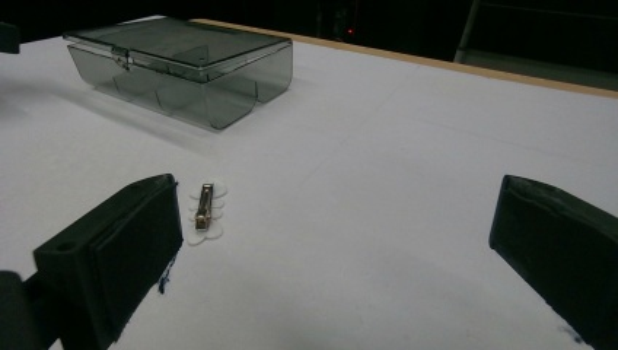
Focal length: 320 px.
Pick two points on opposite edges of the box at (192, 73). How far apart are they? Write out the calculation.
Real size ≈ 21.1 cm
Edge pixels: (70, 52), (284, 89)
Apparent size = √((284 - 70)² + (89 - 52)²) = 217 px
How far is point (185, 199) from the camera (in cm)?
19.7
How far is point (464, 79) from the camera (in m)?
0.364
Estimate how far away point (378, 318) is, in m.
0.136
